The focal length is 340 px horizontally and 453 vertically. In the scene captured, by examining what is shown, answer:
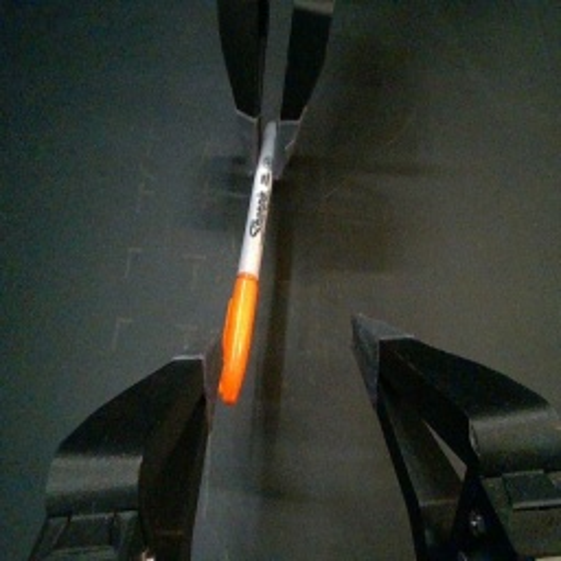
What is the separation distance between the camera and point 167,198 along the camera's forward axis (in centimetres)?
26.9

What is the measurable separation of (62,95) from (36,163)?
5.4 cm

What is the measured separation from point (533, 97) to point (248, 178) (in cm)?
25.8

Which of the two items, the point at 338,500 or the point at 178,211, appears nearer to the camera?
the point at 338,500

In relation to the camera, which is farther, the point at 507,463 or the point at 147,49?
the point at 147,49

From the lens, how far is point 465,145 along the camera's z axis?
0.937ft

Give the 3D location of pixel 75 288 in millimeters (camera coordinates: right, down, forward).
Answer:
(-150, 2, 249)

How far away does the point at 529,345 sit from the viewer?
0.787 feet

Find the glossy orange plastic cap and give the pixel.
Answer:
[229,351]

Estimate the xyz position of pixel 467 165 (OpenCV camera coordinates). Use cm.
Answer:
(15.5, -7.3, 28.0)

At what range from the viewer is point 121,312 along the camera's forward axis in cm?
24.4

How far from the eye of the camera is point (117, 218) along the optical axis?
0.264 metres

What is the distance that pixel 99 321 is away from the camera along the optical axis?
0.242m

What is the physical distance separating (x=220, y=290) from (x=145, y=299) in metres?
0.054

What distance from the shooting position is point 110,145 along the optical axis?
28.2 cm

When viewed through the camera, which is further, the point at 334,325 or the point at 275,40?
the point at 275,40

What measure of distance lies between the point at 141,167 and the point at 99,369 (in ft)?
0.404

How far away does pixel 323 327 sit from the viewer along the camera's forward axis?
24.3 cm
